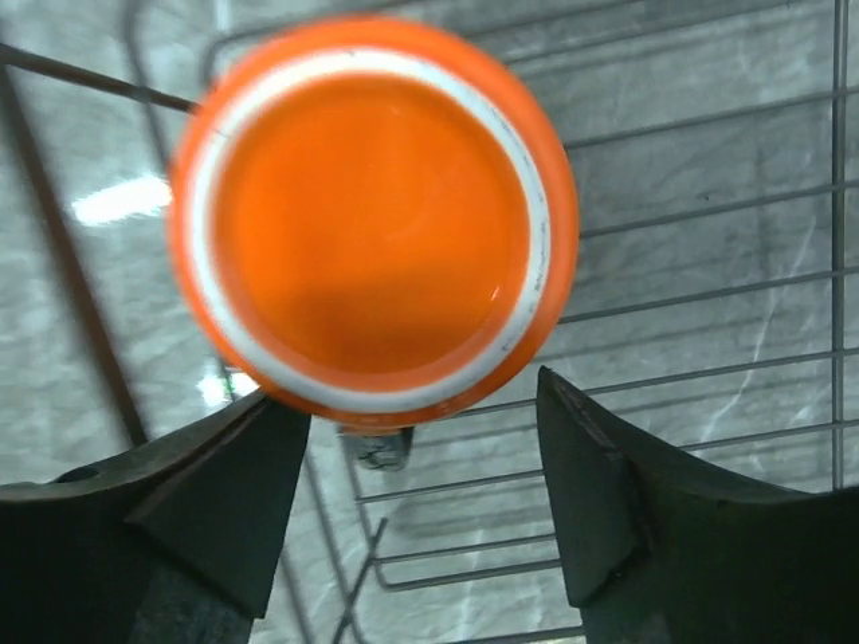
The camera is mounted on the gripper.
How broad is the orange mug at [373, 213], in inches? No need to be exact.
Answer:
3 inches.
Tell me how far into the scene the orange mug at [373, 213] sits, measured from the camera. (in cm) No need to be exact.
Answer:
10 centimeters.
